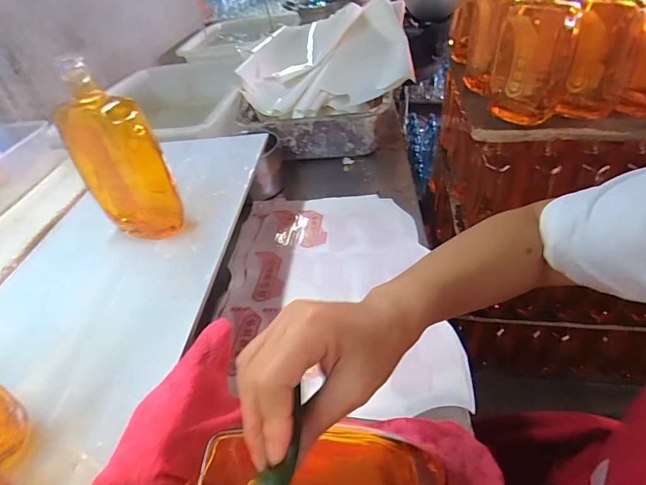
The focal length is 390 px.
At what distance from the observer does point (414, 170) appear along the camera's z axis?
5.147 ft

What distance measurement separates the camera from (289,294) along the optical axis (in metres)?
0.54

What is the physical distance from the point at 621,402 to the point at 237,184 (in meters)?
0.98

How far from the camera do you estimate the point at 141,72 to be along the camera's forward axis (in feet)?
3.58

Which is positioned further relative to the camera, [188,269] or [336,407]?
[188,269]

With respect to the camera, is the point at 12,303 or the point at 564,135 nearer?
the point at 12,303

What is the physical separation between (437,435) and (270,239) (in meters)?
0.39

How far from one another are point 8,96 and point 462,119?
85.9 cm

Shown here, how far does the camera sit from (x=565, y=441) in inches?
17.28

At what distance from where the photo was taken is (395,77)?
43.62 inches

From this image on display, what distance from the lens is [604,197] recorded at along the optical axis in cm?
29.2

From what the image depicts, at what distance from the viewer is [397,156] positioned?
0.82m

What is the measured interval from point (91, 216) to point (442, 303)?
45.4 cm

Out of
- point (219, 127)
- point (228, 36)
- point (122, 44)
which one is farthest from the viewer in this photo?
point (228, 36)

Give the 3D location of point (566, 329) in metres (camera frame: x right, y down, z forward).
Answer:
(0.535, 0.191, 0.859)

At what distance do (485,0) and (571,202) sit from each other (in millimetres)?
535

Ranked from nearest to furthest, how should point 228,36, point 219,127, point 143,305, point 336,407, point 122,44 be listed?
1. point 336,407
2. point 143,305
3. point 219,127
4. point 122,44
5. point 228,36

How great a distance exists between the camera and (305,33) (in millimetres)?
1004

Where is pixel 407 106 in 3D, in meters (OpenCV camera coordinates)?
(0.500, -0.807, 2.316)

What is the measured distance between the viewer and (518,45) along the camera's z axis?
1.844 feet

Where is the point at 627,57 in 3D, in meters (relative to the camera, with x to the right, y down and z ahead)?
(0.440, -0.266, 0.564)

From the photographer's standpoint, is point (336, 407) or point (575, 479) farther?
point (575, 479)

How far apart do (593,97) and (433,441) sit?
1.850ft
